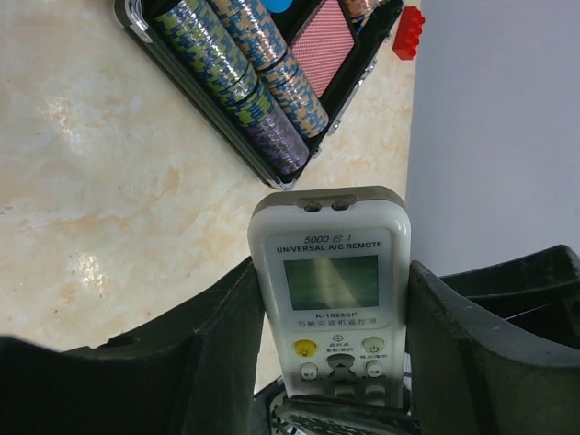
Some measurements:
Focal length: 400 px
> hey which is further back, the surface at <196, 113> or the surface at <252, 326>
the surface at <196, 113>
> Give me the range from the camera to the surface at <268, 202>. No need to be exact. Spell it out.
twelve centimetres
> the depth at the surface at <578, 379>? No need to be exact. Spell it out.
four centimetres
